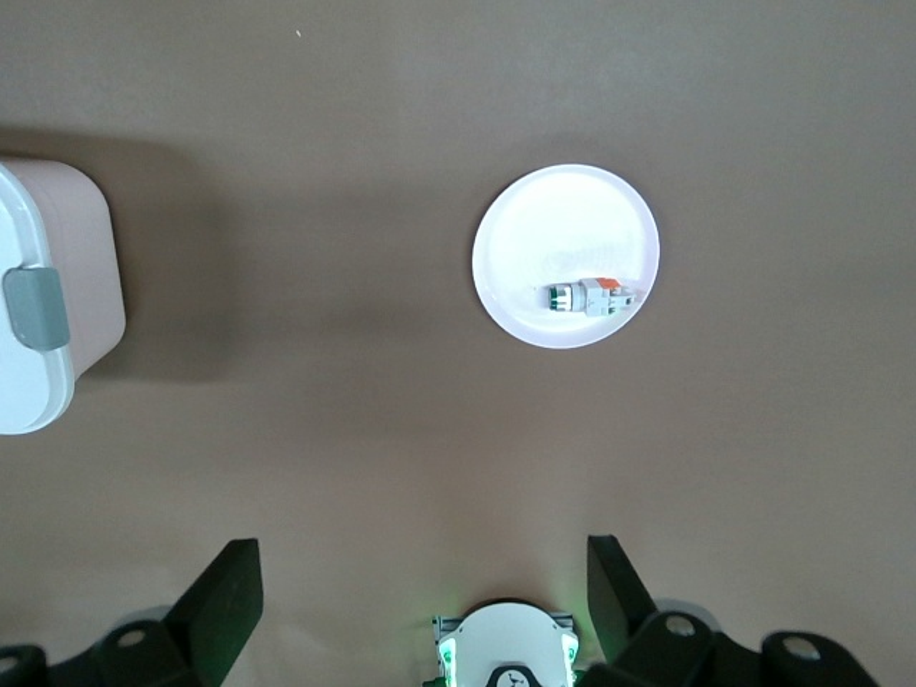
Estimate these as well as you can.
> The white plate and the box lid: which one is nearer to the camera? Answer in a sentence.
The white plate and the box lid differ in depth, and the closer of them is the box lid.
> Width of the white plate please. Tell me briefly.
Width-wise, the white plate comes in at 185 mm.
